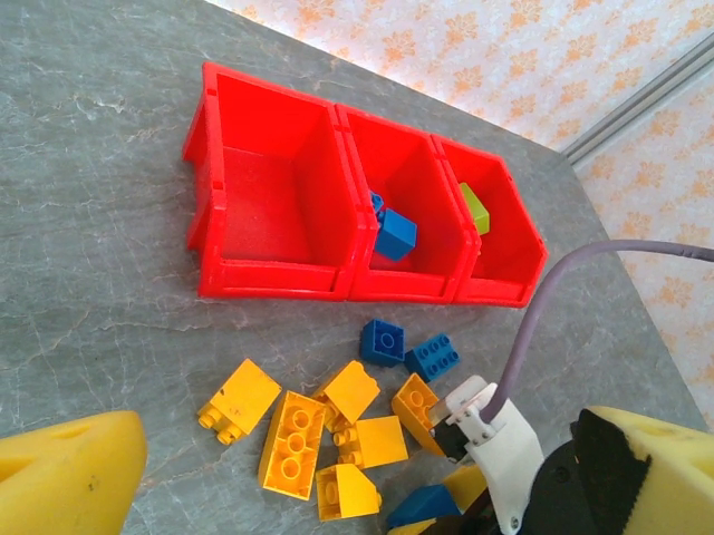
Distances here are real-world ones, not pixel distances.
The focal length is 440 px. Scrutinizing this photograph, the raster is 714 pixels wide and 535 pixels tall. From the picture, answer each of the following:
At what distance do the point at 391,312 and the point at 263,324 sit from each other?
133mm

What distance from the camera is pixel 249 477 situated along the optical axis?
28.6cm

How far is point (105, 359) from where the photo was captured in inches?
10.86

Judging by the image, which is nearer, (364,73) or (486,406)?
(486,406)

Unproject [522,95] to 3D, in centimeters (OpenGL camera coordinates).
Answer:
(30.4, 30.9, -77.5)

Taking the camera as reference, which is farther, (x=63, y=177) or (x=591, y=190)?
(x=591, y=190)

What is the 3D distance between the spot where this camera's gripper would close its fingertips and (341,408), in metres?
0.226

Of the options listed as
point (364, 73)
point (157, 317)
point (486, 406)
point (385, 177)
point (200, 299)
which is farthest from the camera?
point (364, 73)

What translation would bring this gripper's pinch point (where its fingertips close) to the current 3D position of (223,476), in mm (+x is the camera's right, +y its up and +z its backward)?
(-83, -98, -185)

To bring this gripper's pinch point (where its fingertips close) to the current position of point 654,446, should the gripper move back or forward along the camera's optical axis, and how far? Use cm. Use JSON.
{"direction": "back", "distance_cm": 2.3}

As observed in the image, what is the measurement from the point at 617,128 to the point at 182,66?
802 millimetres

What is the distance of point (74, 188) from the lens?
1.047ft

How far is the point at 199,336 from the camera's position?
1.035 ft

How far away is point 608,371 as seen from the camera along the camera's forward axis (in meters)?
0.576

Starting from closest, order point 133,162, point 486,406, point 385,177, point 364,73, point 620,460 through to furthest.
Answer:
point 620,460, point 486,406, point 133,162, point 385,177, point 364,73

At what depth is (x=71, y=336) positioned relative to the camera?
0.893 feet

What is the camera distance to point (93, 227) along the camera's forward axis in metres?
0.313

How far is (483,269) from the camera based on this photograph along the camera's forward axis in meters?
0.536

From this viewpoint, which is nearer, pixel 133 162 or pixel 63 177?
pixel 63 177

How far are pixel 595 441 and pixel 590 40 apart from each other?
81.0 centimetres

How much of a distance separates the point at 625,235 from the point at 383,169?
1.935 feet

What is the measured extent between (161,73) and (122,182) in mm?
145

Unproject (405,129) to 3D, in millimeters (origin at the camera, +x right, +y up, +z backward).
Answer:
(56, 143, -449)

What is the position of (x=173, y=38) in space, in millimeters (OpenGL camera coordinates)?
(-186, 241, -455)

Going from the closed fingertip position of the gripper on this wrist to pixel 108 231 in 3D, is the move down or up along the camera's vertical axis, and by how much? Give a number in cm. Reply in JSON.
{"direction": "up", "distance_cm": 6.2}

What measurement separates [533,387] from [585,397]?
92 millimetres

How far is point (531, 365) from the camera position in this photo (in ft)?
1.630
